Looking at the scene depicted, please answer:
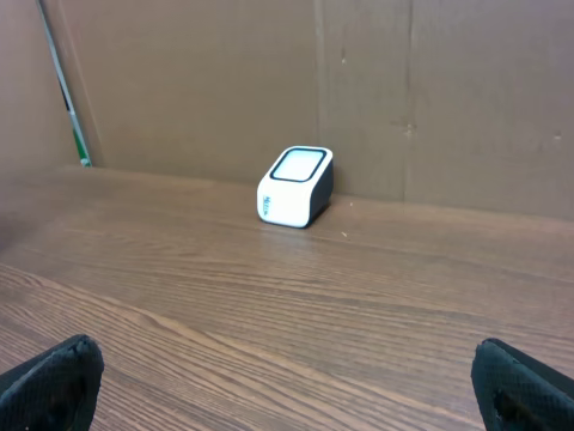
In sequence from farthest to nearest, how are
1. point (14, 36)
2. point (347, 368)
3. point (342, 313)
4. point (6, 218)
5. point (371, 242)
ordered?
point (14, 36) → point (6, 218) → point (371, 242) → point (342, 313) → point (347, 368)

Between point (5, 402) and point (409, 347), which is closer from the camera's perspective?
point (5, 402)

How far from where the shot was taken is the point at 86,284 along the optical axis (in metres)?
0.49

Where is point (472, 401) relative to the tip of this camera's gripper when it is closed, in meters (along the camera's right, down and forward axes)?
(0.140, 0.106, 0.195)

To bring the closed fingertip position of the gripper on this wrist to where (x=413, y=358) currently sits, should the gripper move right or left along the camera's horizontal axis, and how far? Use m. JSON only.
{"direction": "right", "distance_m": 0.108}

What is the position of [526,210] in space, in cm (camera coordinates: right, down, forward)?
(34.6, -0.8, 55.4)

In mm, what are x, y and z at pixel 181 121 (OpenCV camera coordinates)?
(-222, -197, 814)

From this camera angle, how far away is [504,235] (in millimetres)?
507

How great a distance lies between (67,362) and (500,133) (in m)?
0.58

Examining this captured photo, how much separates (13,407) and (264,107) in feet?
2.20

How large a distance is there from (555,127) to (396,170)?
0.716ft

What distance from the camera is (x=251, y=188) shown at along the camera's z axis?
748mm

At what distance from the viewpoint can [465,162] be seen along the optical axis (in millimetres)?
568

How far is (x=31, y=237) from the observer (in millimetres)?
626

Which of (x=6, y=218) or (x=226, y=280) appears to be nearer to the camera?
(x=226, y=280)

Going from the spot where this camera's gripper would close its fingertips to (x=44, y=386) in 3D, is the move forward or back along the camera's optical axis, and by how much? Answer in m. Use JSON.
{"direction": "back", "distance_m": 0.021}

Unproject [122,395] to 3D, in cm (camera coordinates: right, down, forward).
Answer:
(-13.7, 15.1, 32.4)

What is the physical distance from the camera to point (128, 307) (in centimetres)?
43.4

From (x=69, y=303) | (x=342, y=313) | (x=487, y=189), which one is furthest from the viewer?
(x=487, y=189)

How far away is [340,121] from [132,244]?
37.8 cm

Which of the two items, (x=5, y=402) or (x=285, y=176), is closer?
(x=5, y=402)

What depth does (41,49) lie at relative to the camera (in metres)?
0.96

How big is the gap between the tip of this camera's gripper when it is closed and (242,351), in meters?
0.28

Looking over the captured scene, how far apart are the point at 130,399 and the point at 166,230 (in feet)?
1.06

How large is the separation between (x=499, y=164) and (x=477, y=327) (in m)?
0.29

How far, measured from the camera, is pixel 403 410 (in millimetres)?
288

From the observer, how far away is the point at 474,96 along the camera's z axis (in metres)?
0.53
